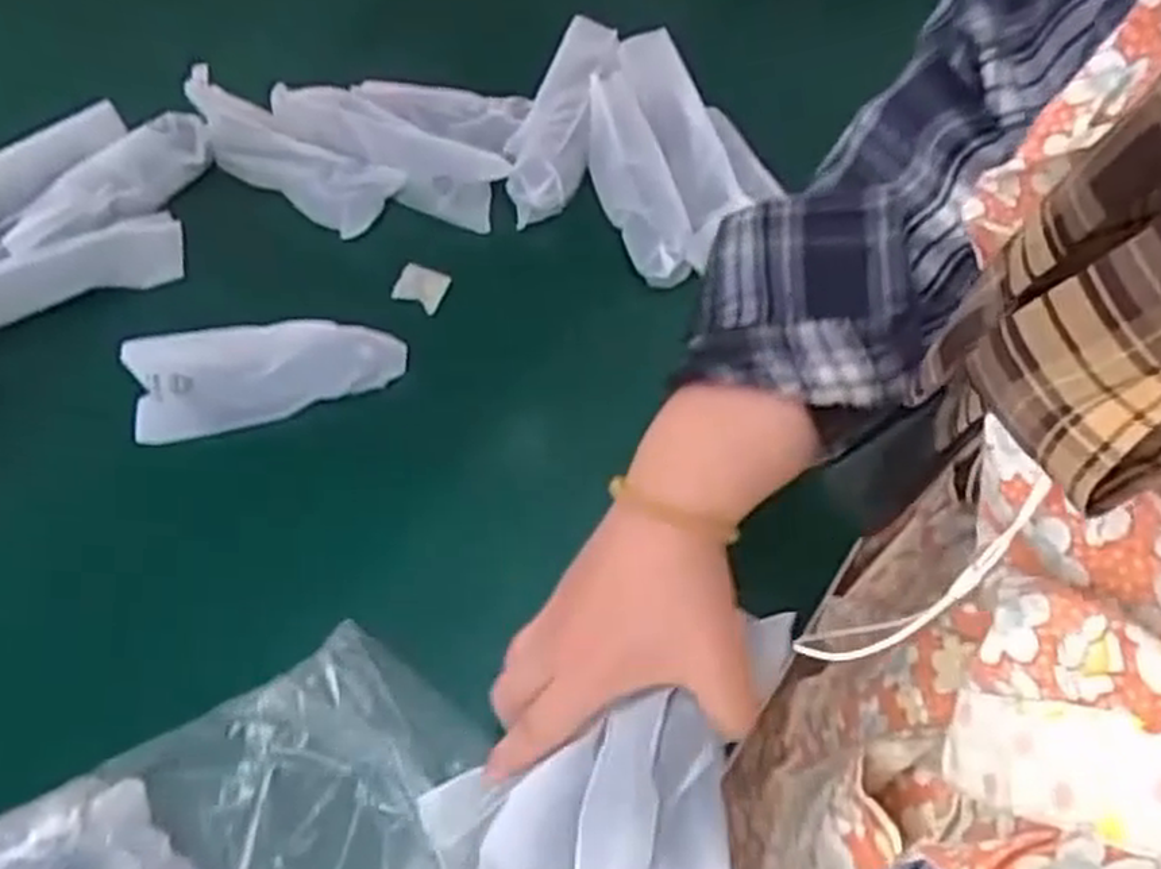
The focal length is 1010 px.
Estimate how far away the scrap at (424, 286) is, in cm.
61.9
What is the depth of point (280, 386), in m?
0.55
